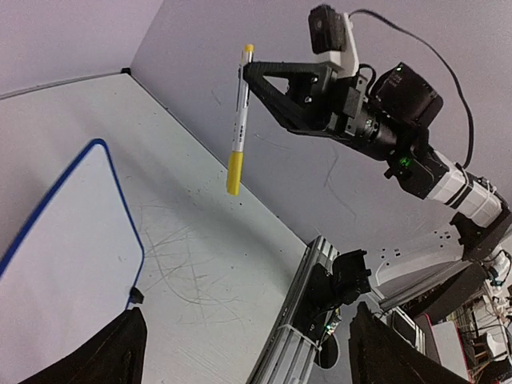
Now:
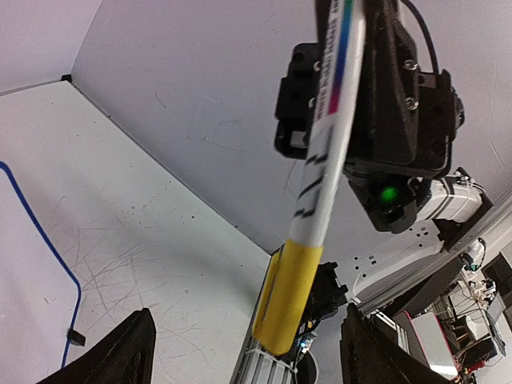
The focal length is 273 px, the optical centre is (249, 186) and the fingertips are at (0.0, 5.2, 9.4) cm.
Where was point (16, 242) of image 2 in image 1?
[105, 206]
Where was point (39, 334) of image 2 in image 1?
[110, 287]
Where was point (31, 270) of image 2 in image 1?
[113, 231]
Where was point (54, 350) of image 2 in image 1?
[118, 304]
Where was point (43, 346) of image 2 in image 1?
[112, 298]
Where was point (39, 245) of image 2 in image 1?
[120, 211]
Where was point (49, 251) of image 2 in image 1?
[126, 218]
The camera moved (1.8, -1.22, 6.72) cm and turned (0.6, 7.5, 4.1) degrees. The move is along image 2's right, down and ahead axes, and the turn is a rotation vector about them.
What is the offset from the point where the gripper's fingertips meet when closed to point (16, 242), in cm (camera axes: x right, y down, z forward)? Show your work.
In image 1: (105, 206)
Lens distortion: too large to triangulate
Depth by eye ≈ 17.3 cm
Right of the camera ≈ -20.2 cm
Down from the camera ≈ 4.8 cm
Offset = (right, down, depth) − fingertips = (-20.2, 4.8, 17.3) − (0.0, 5.2, 9.4) = (-20.2, -0.4, 7.9) cm
Would the fingertips close on that exact spot? no
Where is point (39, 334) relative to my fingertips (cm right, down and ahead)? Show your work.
In image 1: (110, 287)
Lens distortion: too large to triangulate
Depth by eye ≈ 18.4 cm
Right of the camera ≈ -20.5 cm
Down from the camera ≈ 14.5 cm
Offset = (right, down, depth) − fingertips = (-20.5, 14.5, 18.4) − (0.0, 5.2, 9.4) = (-20.5, 9.3, 9.0) cm
Would the fingertips close on that exact spot? no
